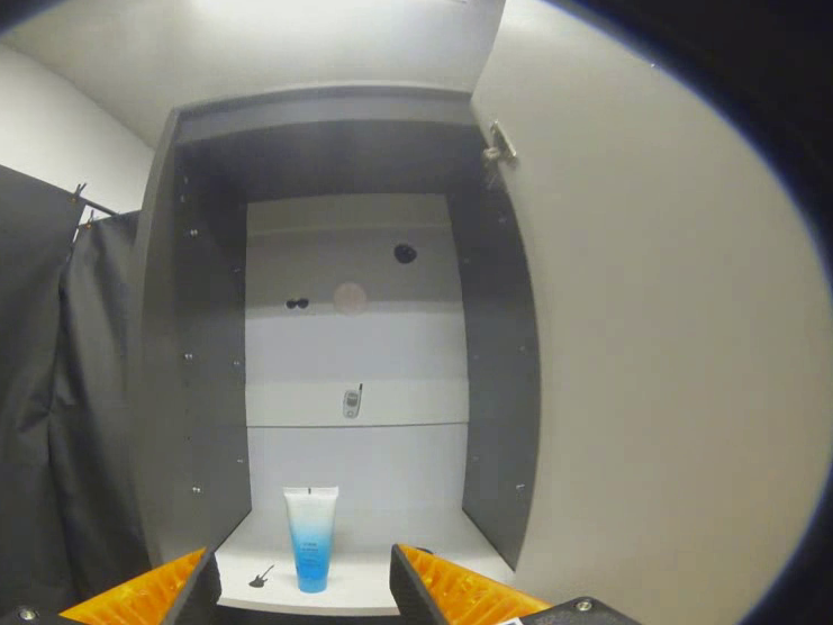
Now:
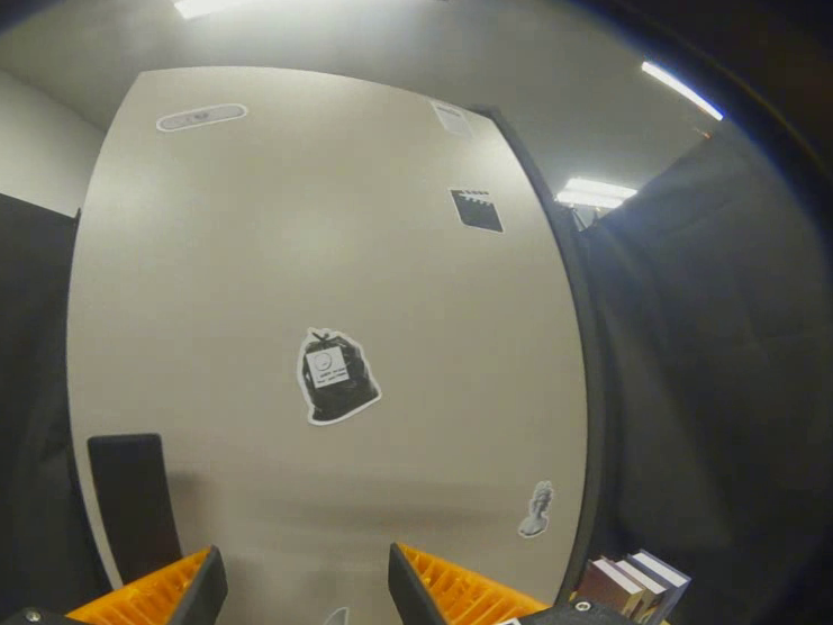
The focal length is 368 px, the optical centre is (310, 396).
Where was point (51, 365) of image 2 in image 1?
[39, 335]
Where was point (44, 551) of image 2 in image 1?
[17, 522]
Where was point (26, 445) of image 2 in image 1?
[7, 414]
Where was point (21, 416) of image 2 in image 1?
[5, 384]
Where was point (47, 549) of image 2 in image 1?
[21, 520]
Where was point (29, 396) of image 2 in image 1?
[15, 364]
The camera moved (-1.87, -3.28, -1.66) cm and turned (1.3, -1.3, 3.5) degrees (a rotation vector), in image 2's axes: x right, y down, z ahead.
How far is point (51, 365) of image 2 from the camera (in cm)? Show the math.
Match in image 1: (39, 335)
Lens distortion: too large to triangulate
Estimated depth ~ 90.3 cm
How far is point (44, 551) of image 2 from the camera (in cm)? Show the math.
Match in image 1: (17, 522)
Lens distortion: too large to triangulate
Estimated depth ~ 70.2 cm
